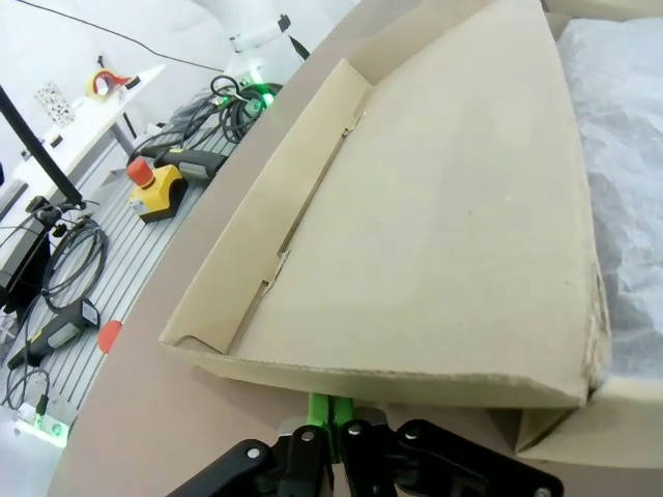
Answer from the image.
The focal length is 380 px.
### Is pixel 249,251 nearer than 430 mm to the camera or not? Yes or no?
yes

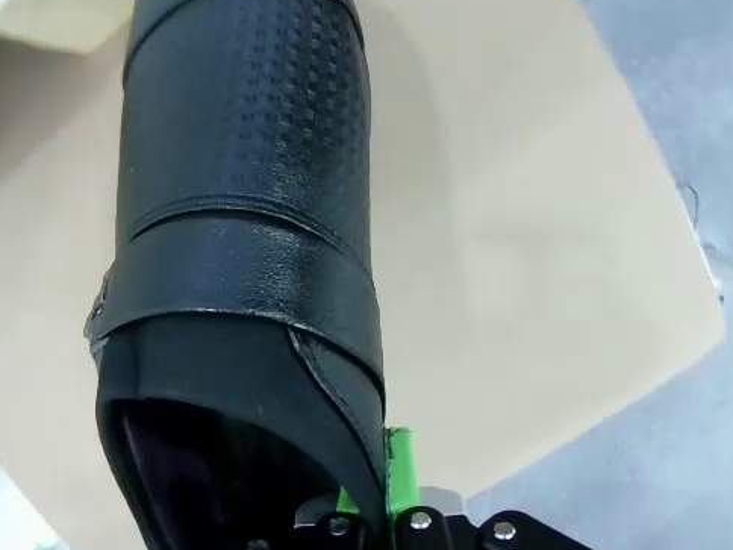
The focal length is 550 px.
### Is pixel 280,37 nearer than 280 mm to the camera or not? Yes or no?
yes

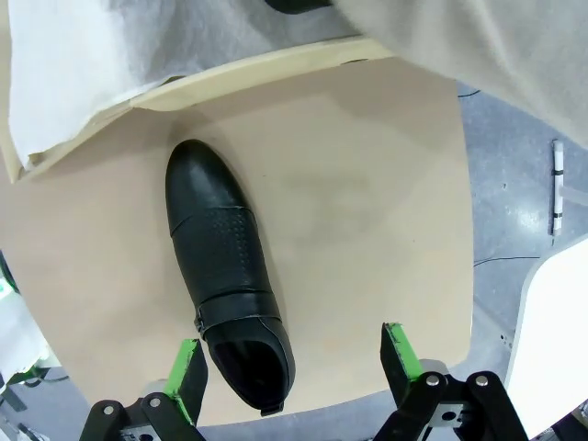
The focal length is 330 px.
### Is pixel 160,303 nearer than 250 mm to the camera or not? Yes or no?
no

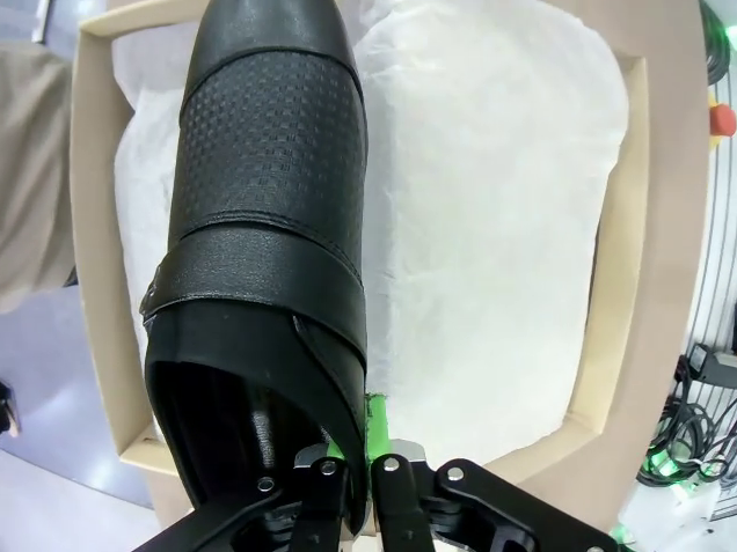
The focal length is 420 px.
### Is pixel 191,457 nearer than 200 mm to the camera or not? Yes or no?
yes

